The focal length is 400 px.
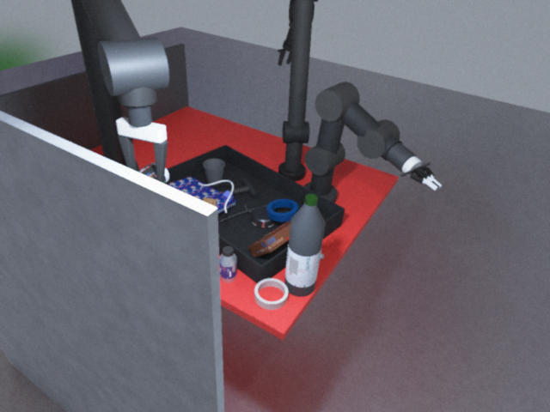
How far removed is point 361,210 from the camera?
147.5 cm

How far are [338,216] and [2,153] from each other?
0.940 meters

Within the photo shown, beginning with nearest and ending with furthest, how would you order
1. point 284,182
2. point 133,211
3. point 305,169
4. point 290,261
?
point 133,211, point 290,261, point 284,182, point 305,169

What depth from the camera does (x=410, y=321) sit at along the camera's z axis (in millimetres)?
2082

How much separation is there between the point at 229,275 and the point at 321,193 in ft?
1.668

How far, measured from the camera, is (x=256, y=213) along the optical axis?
1.364m

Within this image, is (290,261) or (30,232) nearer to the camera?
(30,232)

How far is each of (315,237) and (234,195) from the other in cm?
56.5

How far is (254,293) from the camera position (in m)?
1.105

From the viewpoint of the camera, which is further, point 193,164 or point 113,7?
point 193,164

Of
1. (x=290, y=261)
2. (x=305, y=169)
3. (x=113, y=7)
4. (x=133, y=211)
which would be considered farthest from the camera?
(x=305, y=169)

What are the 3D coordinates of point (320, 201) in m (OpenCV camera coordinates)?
(0.160, -0.016, 1.408)

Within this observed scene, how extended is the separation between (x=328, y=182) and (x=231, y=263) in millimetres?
519

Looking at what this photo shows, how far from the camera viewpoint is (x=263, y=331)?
6.497 ft

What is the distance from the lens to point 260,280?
113.7 cm

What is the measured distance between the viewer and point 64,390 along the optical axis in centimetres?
143.8

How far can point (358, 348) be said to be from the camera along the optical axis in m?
1.933

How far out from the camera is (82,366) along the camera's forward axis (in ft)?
3.771

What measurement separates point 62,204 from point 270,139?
127.4cm

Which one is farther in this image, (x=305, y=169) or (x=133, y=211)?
(x=305, y=169)

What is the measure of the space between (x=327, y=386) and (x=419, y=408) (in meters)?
0.393

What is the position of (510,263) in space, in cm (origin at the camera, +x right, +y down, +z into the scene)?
(144.4, 35.6, 247.9)

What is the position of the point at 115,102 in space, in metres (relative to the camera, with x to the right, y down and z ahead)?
(-0.449, -0.292, 1.137)
